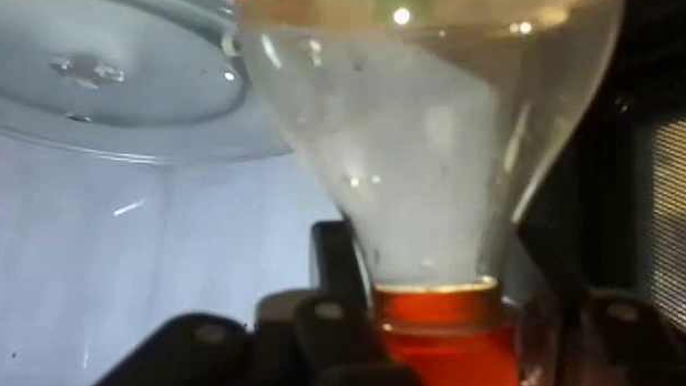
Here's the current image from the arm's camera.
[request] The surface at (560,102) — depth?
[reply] 14 cm.
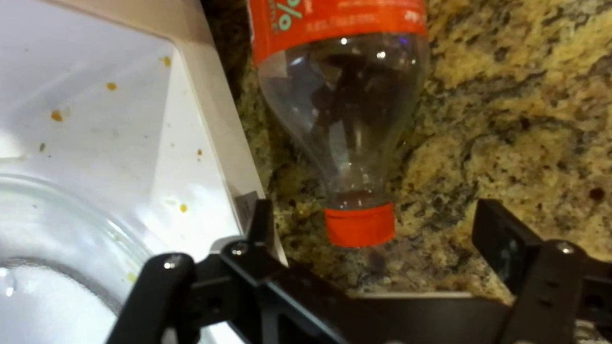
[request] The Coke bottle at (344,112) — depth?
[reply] 14 cm.
